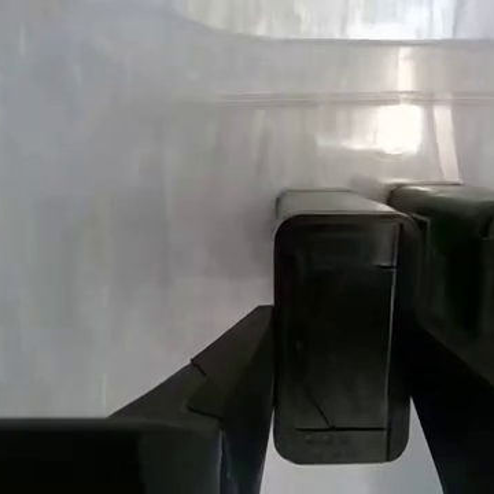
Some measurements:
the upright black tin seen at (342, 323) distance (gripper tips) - 1.3 cm
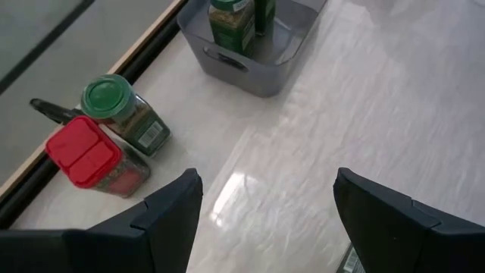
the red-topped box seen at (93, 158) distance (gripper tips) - 18.4 cm
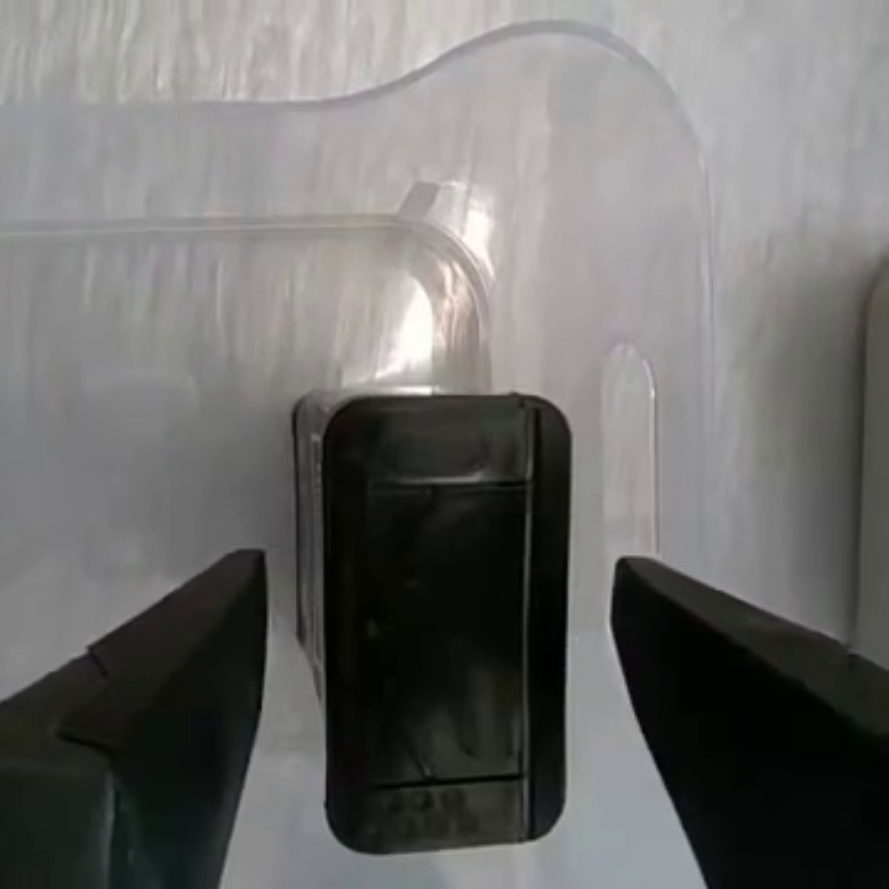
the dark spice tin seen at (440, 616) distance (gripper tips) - 1.4 cm
